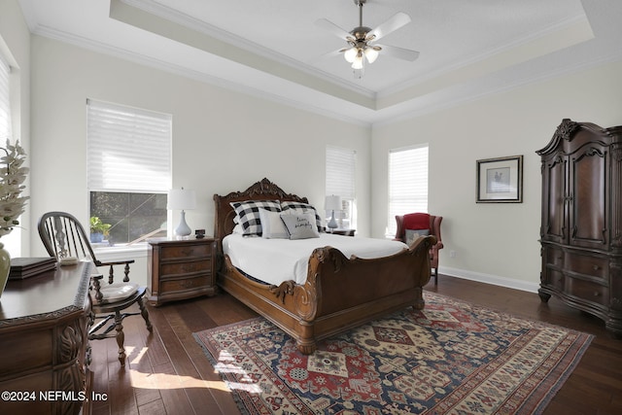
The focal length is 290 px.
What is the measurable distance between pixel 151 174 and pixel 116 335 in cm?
212

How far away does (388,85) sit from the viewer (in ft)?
16.0

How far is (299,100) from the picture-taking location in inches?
192

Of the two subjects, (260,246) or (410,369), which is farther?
(260,246)

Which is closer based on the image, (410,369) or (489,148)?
(410,369)

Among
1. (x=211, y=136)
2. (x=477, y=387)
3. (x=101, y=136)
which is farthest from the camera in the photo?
(x=211, y=136)

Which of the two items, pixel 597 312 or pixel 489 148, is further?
pixel 489 148

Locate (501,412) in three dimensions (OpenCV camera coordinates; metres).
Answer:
(1.08, 1.16, 1.66)

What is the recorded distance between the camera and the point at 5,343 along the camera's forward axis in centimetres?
78

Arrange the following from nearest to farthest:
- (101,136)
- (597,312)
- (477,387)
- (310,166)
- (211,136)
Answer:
(477,387) → (597,312) → (101,136) → (211,136) → (310,166)

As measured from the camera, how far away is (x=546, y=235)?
11.3 feet

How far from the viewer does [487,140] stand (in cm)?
442

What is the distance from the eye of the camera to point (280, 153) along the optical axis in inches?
188

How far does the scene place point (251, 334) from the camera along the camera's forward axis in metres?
2.59

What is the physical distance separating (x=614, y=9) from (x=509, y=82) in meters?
1.54

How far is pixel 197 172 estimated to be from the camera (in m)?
3.96

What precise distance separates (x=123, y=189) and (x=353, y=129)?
13.4 ft

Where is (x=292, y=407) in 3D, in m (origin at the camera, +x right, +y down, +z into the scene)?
(-0.11, 1.15, 1.68)

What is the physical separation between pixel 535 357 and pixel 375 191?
4065 mm

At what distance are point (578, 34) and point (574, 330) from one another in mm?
3076

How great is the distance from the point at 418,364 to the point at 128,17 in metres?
4.08

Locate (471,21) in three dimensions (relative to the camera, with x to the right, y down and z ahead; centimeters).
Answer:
(177, -205, 323)

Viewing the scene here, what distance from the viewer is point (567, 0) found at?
288 cm
